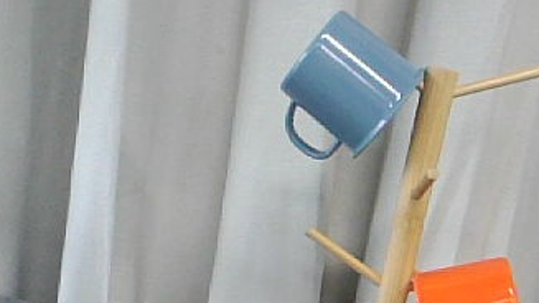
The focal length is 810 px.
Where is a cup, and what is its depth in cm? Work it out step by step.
Position in the image: (348, 81)
Endpoints: (298, 58), (382, 127)
Size in pixels = √((382 − 298)² + (127 − 58)²) = 109 px
Real size ≈ 6.7 cm
Distance from the camera = focal length × real size ÷ size in pixels = 810 × 6.7 ÷ 109 = 49.8 cm
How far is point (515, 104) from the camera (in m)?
0.665
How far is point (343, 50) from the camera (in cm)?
49.2
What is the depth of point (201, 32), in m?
0.696
